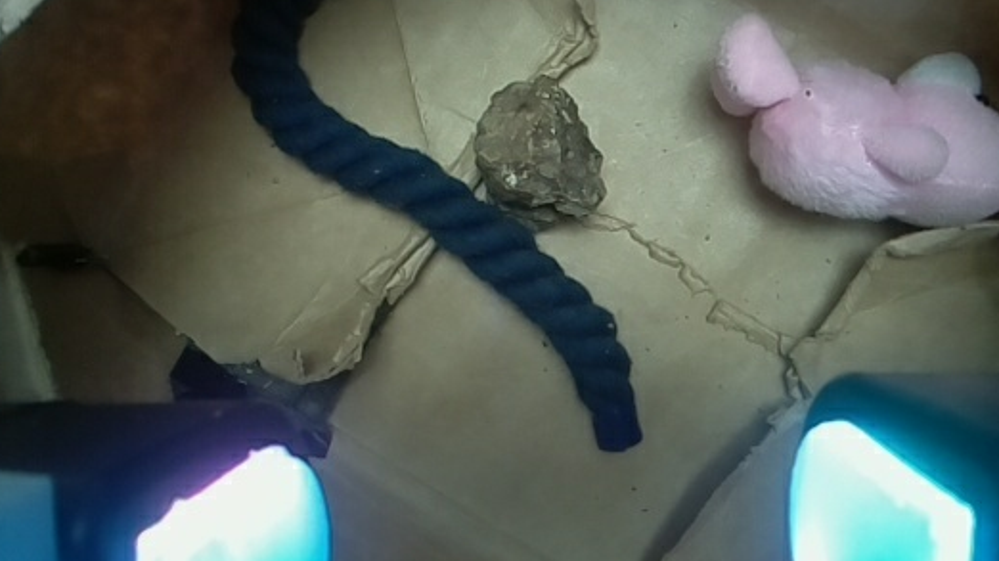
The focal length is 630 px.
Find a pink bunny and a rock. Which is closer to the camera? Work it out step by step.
Pink bunny: pixel (877, 142), depth ≈ 13.3 cm
Rock: pixel (538, 148), depth ≈ 15.5 cm
Compare the depths: 13.3 < 15.5
Answer: pink bunny
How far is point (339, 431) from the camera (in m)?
0.180
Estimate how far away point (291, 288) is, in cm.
18.3
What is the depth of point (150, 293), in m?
0.189
